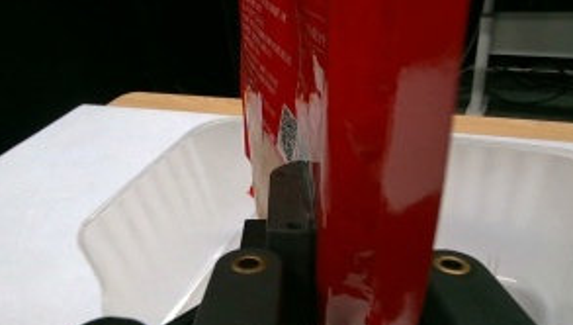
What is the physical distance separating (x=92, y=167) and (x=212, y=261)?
0.22 m

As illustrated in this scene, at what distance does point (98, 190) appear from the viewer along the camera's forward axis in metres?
0.41

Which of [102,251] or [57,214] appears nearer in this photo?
[102,251]

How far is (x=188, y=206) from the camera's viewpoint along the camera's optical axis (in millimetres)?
281

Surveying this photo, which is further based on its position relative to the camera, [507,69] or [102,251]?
[507,69]

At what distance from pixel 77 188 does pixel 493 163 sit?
372 mm

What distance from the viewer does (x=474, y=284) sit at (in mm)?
68

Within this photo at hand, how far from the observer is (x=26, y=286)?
0.32 meters

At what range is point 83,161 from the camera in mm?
462

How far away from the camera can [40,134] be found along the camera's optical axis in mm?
541

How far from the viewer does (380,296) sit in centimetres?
5.9

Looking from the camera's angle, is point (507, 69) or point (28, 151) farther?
point (507, 69)

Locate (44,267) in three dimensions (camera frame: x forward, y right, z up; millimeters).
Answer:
(331, -191, -83)

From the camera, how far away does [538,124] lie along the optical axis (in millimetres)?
426

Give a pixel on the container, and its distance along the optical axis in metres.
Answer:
(139, 222), 0.247 metres

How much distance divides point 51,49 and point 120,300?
93.6cm

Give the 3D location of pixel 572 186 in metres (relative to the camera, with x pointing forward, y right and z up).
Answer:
(0.205, 0.140, -0.012)

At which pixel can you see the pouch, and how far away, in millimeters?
(354, 114), 51 millimeters

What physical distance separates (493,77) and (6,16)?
1.69 metres
